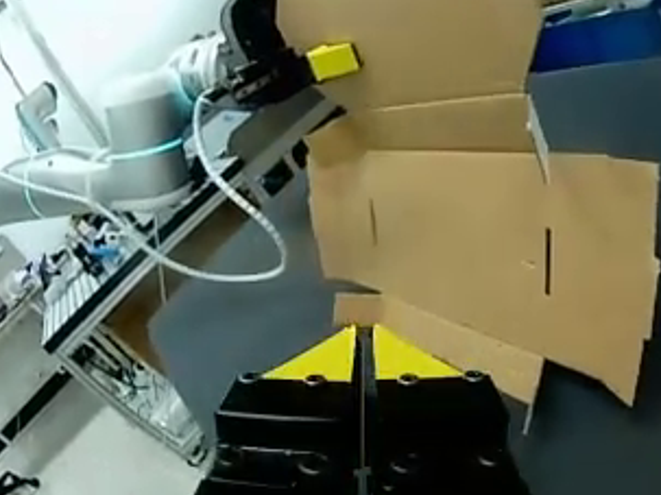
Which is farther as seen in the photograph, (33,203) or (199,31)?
(199,31)

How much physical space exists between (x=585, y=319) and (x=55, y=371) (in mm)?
3604

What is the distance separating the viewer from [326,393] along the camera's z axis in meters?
0.088

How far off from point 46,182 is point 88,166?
7.4 centimetres

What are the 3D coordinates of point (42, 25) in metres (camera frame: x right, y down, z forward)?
(-2.138, -1.484, 2.561)

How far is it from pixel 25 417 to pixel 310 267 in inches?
136.95

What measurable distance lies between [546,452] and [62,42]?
3557 mm

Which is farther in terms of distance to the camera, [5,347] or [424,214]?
[5,347]

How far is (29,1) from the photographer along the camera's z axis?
2.462 m

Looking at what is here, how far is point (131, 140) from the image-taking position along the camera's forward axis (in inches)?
19.68

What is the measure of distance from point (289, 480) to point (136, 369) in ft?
7.497

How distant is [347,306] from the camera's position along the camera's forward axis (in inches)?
18.13

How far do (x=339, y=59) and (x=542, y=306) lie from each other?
23.3 centimetres

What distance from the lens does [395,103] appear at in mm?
329

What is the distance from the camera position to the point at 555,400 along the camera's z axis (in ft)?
0.908

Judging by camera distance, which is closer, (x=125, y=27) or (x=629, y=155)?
(x=629, y=155)

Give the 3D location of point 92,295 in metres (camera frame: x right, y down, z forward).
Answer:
(-0.763, 0.179, 1.340)

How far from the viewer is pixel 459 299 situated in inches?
13.89

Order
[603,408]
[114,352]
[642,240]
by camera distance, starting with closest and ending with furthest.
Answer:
[642,240]
[603,408]
[114,352]

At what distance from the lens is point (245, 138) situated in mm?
1873

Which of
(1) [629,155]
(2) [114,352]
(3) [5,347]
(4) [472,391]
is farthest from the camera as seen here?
(3) [5,347]

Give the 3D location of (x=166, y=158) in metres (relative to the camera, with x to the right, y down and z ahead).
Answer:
(-0.198, -0.102, 0.521)

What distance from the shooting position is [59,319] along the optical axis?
53.21 inches
